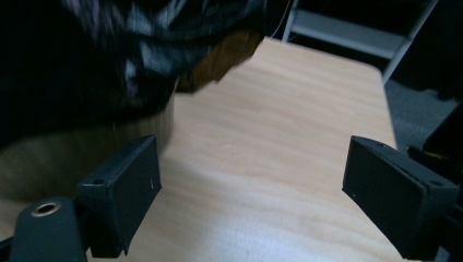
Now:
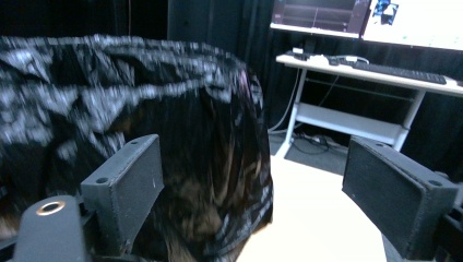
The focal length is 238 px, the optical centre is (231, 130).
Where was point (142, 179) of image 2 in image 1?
on the gripper
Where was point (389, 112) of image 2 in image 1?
[394, 22]
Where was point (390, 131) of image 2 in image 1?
[392, 43]
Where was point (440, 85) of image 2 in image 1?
out of view
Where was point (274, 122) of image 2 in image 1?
[267, 35]
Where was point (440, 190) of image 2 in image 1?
on the gripper
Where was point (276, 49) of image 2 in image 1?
out of view
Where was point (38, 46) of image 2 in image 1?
out of view
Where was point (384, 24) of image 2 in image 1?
out of view
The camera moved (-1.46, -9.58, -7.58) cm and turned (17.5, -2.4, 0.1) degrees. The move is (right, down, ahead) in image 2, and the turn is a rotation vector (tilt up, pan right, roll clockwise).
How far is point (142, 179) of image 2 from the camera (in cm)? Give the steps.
Match in image 1: it moves with the camera, so can't triangulate
Estimated depth ≈ 8.0 cm
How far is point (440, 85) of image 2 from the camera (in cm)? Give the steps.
Match in image 1: out of view, so can't triangulate
Estimated depth ≈ 116.1 cm
